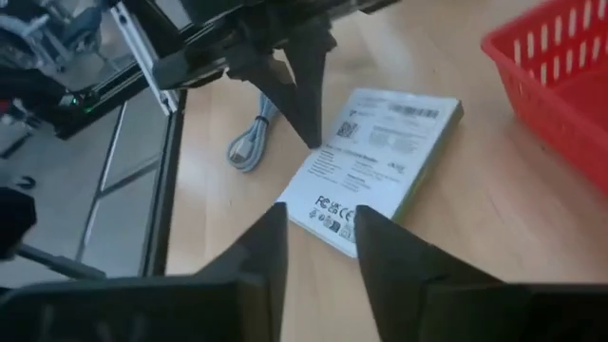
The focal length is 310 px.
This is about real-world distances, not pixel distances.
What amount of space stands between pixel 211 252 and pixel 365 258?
0.625 feet

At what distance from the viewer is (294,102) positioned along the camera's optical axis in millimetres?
222

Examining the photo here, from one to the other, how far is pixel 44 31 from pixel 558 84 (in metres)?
3.114

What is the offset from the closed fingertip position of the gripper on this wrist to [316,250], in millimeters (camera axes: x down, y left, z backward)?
(35, 1, -101)

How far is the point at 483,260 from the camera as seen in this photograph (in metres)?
0.162

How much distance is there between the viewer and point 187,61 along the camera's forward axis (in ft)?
0.702

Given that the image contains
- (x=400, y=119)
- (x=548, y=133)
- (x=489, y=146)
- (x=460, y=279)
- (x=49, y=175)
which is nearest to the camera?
(x=460, y=279)

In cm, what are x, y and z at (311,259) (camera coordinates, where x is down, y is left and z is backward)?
(6.0, -0.6, -20.9)

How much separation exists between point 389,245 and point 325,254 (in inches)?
5.25

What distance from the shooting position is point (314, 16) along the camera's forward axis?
20.0 cm

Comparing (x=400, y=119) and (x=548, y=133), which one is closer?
(x=548, y=133)

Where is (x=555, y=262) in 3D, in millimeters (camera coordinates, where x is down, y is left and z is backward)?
(44, -121, -147)

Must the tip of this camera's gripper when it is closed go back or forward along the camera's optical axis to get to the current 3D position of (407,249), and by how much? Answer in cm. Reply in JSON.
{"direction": "back", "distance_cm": 3.6}

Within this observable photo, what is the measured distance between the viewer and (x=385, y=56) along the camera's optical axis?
274mm

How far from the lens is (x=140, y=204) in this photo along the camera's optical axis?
1653 mm

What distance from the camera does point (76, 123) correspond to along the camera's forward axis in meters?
0.518

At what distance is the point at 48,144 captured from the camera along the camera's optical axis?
2556 millimetres

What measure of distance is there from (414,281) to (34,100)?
0.617 m

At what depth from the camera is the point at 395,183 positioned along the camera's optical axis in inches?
7.50

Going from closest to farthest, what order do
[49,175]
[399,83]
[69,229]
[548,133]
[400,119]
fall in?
[548,133] < [400,119] < [399,83] < [69,229] < [49,175]

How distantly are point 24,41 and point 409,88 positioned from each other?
9.776 ft

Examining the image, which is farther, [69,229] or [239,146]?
[69,229]

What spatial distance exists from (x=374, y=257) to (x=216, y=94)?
0.343 meters

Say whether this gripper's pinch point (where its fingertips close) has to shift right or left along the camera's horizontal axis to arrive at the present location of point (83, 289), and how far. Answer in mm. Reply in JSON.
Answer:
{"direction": "left", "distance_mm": 35}

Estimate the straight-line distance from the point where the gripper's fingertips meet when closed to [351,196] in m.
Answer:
0.094

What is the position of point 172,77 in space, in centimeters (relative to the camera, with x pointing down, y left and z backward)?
(-6.6, 9.2, -21.8)

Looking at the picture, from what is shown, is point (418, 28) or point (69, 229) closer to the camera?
point (418, 28)
